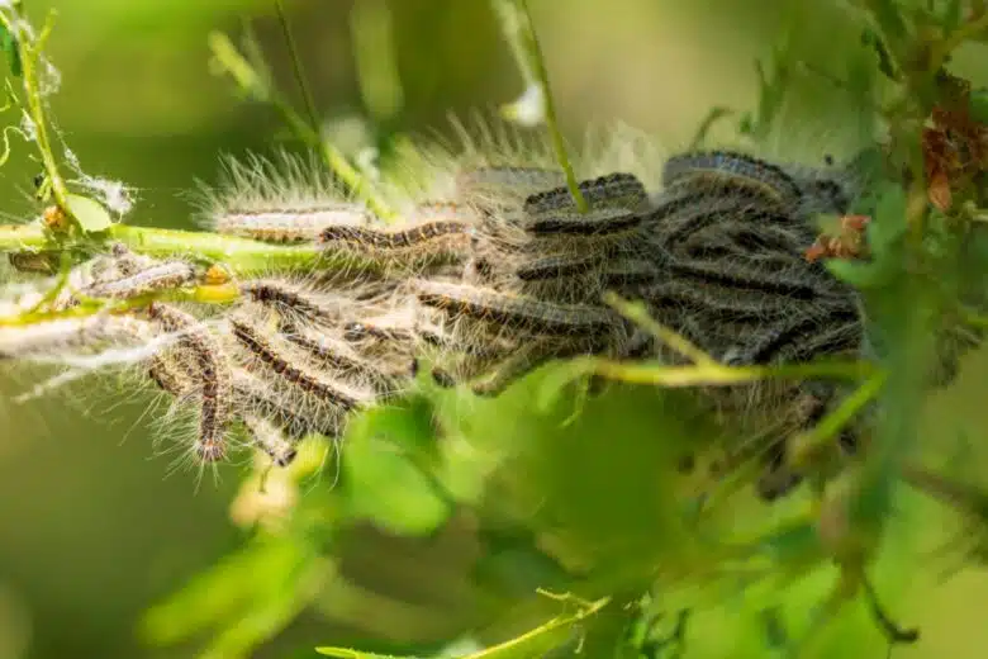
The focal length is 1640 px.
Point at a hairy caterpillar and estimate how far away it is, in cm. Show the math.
Pixel: (204, 378)
Edge pixels: (183, 311), (223, 456)
Span in the image = sqrt((223 - 183)**2 + (456 - 311)**2) = 150 px
True span ~ 2.0 cm
Distance from the camera = focal length * true span / span in the image = 1640 * 2.0 / 150 = 21.9 cm
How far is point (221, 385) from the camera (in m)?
0.216
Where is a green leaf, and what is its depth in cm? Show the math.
Pixel: (394, 470)
Edge pixels: (381, 408), (407, 534)
Span in the image = sqrt((407 - 381)**2 + (534 - 408)**2) = 129 px
True span ~ 1.8 cm
Distance from the camera = focal length * true span / span in the image = 1640 * 1.8 / 129 = 22.9 cm
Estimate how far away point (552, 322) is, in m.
0.218
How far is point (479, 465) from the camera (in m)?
0.229
